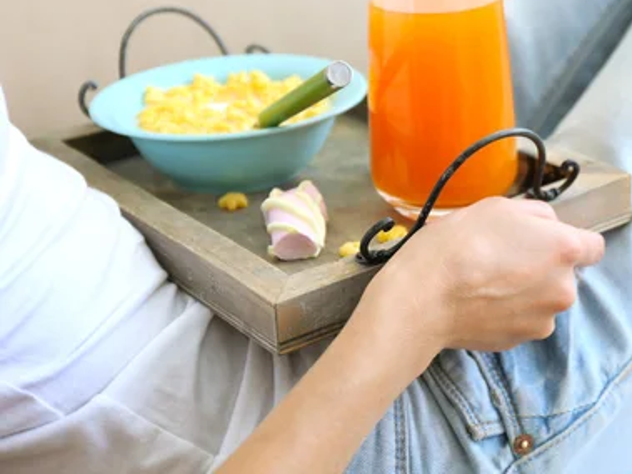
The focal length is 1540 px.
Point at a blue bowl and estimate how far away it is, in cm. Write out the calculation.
Pixel: (224, 151)
Edge pixels: (90, 117), (357, 104)
Apparent size = sqrt((357 - 90)^2 + (117 - 104)^2) = 267 px
Real size ≈ 14.6 cm
Distance = focal length * real size / apparent size = 1540 * 14.6 / 267 = 84.2 cm
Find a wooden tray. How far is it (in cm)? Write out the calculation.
Pixel: (244, 236)
Edge pixels: (44, 151), (629, 216)
Apparent size = sqrt((629 - 44)^2 + (216 - 151)^2) = 589 px
Real size ≈ 30.4 cm
Distance = focal length * real size / apparent size = 1540 * 30.4 / 589 = 79.5 cm
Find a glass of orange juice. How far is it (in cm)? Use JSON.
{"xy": [439, 70], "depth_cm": 77.9}
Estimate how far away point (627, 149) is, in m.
0.854
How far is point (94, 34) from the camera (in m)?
1.008
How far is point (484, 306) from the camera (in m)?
0.744
